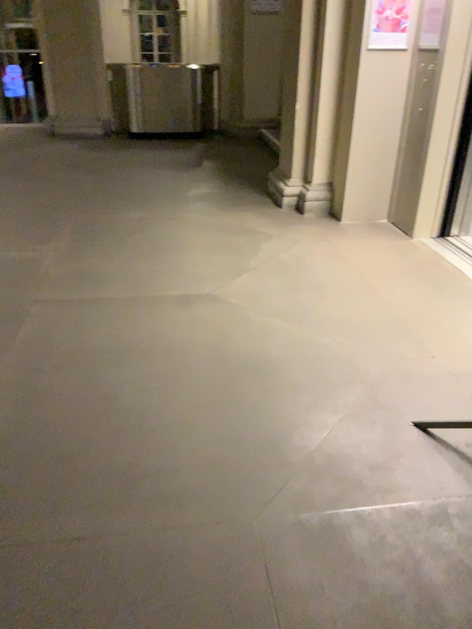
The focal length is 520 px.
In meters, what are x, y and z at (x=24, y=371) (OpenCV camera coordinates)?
(-0.98, 0.29, 2.44)

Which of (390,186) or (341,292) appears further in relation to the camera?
(390,186)

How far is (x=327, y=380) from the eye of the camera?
7.91ft

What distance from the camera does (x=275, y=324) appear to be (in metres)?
2.88

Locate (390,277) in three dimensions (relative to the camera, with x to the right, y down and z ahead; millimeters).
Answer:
(1035, -199, 3486)

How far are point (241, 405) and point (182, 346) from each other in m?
0.55

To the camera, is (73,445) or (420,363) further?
(420,363)

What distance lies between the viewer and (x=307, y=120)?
4613mm

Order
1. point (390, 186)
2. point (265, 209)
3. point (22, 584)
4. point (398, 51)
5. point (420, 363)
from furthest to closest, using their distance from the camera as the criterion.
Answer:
1. point (265, 209)
2. point (390, 186)
3. point (398, 51)
4. point (420, 363)
5. point (22, 584)

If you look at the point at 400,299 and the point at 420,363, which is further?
the point at 400,299

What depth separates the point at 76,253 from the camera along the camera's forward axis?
3752 mm

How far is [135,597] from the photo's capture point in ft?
4.82

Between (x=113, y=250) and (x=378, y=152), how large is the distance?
2.29m

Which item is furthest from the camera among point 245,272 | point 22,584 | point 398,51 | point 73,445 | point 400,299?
point 398,51

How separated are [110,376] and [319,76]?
10.6 feet

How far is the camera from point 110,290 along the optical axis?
10.6ft

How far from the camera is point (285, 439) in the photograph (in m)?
2.06

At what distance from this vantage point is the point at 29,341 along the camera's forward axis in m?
2.67

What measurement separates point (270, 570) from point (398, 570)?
379 millimetres

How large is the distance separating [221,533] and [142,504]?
29 centimetres

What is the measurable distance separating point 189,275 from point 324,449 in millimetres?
1757

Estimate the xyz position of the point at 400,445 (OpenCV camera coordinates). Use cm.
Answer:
(64, 53, 203)

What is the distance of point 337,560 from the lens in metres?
1.58
